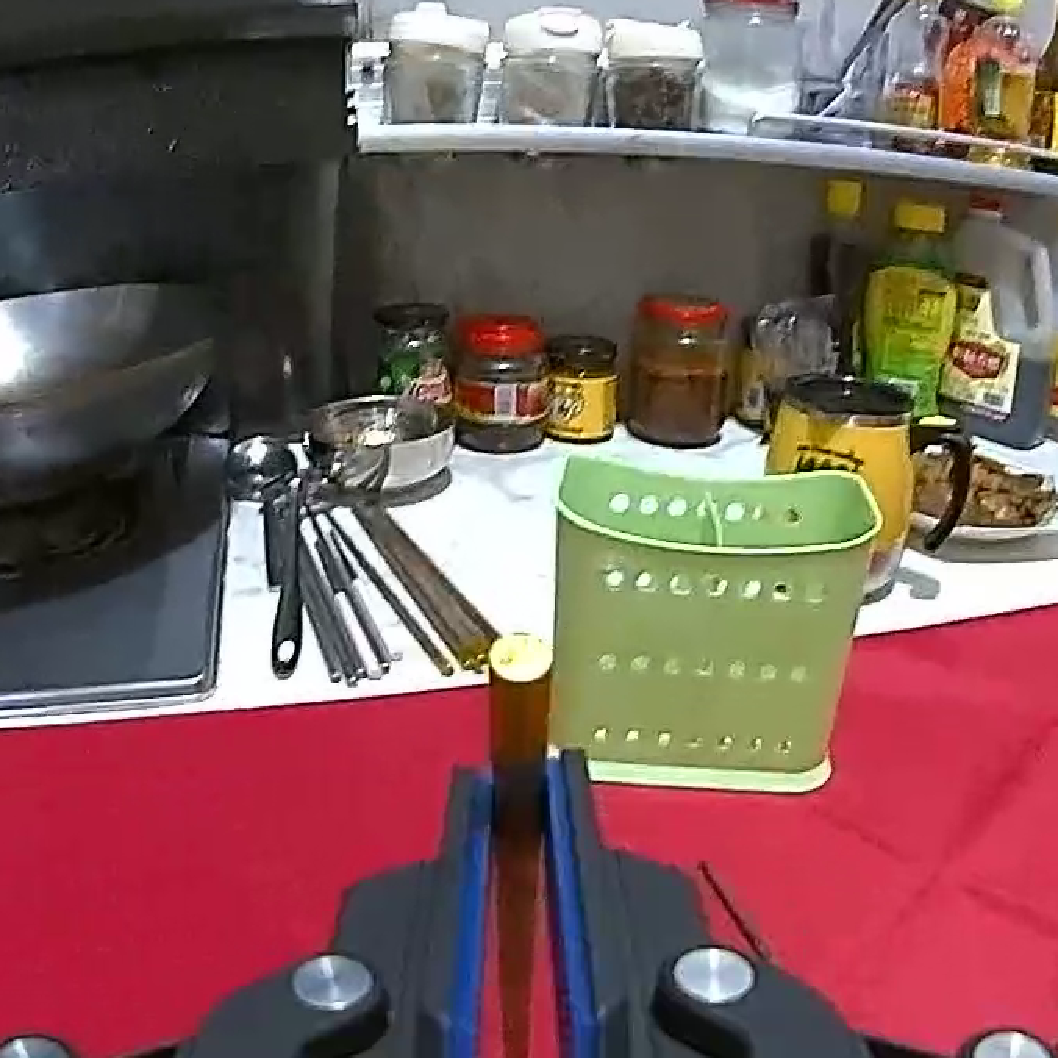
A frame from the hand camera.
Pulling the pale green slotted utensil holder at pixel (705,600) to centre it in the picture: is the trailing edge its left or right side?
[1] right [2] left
1
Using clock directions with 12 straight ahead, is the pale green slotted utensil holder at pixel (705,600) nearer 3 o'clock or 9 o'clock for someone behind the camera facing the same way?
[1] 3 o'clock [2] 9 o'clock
1
